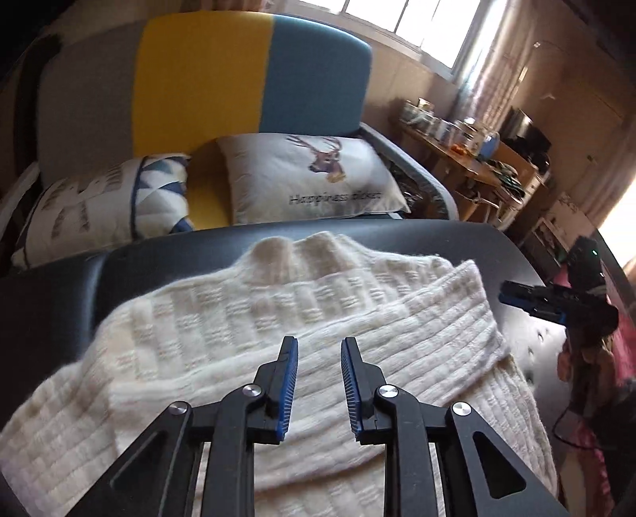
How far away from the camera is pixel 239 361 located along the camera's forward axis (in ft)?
0.483

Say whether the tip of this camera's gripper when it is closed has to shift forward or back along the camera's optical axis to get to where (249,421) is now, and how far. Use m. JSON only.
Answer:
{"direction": "back", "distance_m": 0.069}

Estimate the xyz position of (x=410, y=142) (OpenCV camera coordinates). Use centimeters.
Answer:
(53.9, -79.1, 118.2)

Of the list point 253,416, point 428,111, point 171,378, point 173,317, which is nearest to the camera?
point 253,416

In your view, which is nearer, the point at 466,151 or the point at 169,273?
the point at 169,273

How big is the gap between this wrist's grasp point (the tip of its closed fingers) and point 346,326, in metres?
0.060

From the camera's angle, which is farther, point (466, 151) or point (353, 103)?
point (466, 151)

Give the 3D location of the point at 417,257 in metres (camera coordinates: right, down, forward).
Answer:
(0.121, -0.024, 0.274)

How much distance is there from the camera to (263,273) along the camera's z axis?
19.6cm

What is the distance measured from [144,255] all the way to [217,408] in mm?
203

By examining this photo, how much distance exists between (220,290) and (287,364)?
0.374ft

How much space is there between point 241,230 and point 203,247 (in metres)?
0.047

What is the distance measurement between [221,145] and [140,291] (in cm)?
55.6

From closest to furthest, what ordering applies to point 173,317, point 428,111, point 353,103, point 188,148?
1. point 173,317
2. point 188,148
3. point 353,103
4. point 428,111

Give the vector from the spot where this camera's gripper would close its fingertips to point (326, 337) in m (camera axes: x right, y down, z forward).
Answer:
(0.007, 0.008, 0.043)

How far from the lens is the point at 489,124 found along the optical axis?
101.0 cm

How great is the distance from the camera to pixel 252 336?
0.167 m

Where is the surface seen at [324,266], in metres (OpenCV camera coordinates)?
(0.006, -0.010, 0.218)

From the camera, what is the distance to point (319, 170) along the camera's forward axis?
56.6 cm

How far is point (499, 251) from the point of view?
1.389 feet

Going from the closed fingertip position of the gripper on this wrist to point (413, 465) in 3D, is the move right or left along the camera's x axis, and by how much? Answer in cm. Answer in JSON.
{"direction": "right", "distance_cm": 2.4}

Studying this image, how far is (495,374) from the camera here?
194 millimetres

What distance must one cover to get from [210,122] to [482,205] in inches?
64.29

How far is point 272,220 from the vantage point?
1.767 ft

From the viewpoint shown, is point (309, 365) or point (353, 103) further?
point (353, 103)

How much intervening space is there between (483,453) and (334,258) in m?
0.197

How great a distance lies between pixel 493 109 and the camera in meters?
0.912
